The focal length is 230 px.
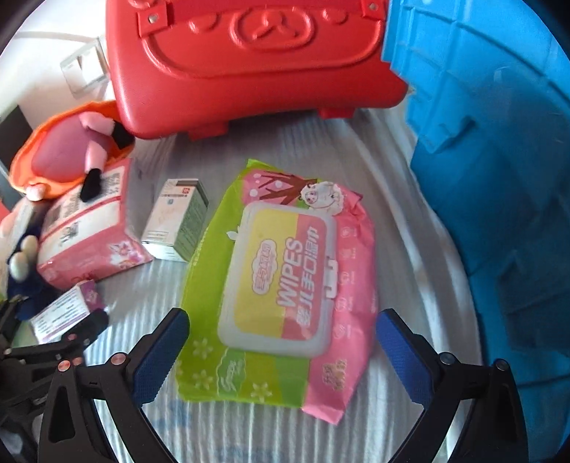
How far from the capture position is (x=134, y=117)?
0.148 metres

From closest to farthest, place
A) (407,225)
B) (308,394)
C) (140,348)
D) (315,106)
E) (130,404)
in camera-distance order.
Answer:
(130,404)
(140,348)
(308,394)
(407,225)
(315,106)

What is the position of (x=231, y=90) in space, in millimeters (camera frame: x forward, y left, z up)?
(156, 43, 115)

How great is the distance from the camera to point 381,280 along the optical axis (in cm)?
15.3

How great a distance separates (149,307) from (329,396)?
0.140 meters

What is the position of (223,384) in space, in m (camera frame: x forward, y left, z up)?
(0.098, 0.033, -0.082)

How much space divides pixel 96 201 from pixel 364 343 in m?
0.205

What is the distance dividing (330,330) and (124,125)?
23.7 cm

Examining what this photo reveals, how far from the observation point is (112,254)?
13.2 cm

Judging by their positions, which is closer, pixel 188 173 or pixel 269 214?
pixel 269 214

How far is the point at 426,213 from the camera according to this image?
0.581 feet

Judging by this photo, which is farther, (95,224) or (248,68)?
(248,68)

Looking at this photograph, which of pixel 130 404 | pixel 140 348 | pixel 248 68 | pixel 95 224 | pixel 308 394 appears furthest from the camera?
pixel 248 68

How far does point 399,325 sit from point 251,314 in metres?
0.076

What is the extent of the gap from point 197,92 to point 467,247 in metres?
0.249

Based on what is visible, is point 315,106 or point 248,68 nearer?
point 248,68

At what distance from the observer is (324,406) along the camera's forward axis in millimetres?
93

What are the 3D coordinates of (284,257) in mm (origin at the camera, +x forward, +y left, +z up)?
(132, 0, -15)

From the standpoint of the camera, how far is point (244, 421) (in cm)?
10.6

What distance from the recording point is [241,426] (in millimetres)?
104

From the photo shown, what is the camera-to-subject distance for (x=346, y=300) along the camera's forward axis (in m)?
0.120

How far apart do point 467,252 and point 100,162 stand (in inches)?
12.22

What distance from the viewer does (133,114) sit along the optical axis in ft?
0.480
